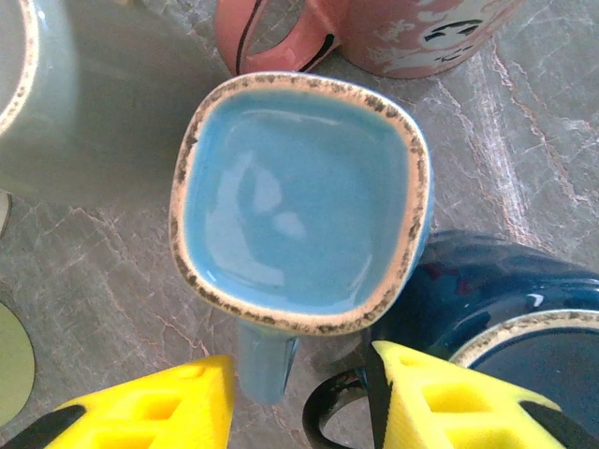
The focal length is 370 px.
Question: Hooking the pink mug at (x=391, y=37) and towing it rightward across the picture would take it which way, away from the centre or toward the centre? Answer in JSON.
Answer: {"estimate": "away from the centre"}

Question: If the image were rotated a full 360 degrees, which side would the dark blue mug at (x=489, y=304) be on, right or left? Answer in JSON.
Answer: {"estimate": "right"}

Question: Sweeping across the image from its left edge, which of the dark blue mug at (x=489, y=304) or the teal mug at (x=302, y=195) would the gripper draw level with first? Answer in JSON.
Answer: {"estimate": "the teal mug"}

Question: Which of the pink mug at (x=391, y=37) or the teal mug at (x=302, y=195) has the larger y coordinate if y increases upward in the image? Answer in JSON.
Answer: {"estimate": "the pink mug"}

